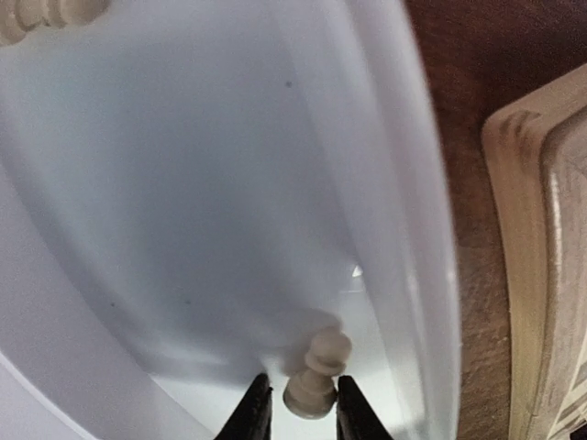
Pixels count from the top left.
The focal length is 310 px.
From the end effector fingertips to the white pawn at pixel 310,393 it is 0.8 centimeters.
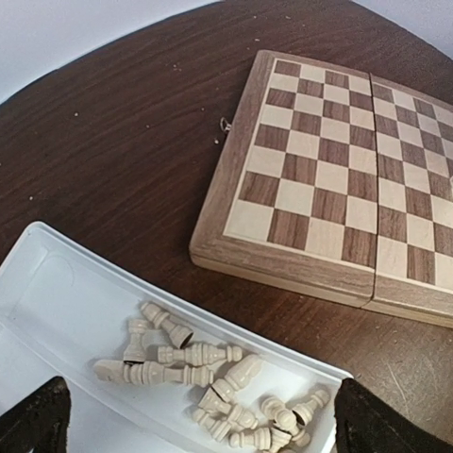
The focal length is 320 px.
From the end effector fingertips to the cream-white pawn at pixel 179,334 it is 12.3 centimeters.
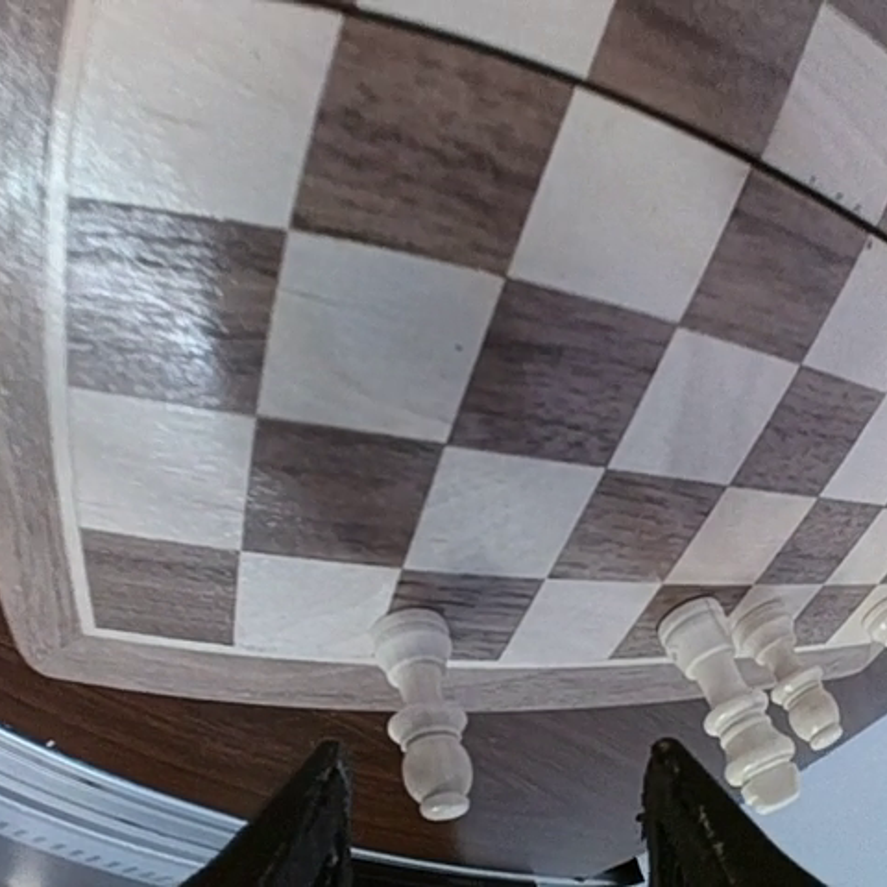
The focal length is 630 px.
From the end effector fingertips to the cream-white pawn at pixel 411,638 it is 3.6 centimeters.
